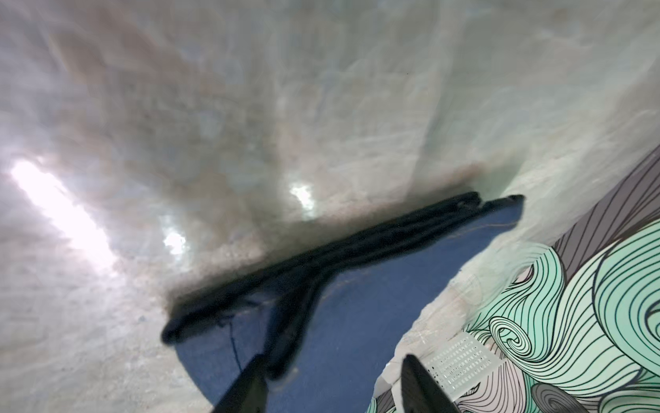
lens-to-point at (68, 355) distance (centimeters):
8.7
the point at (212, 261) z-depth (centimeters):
8.9
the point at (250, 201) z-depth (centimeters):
8.0
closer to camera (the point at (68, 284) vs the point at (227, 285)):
point at (68, 284)
